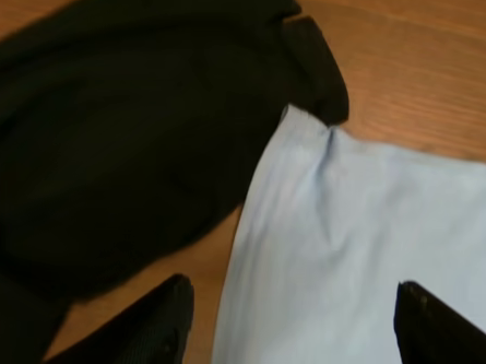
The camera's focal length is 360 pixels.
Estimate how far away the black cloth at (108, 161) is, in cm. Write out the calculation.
Physical size: about 16.6 cm
Edge pixels: (15, 34), (173, 250)
Size in pixels = sqrt((173 - 15)^2 + (250 - 34)^2) = 268 px
Distance from the camera = focal length * physical size / size in pixels = 360 * 16.6 / 268 = 22.3 cm
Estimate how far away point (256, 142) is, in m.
0.23
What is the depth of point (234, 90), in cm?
23.1
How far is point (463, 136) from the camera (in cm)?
26.1
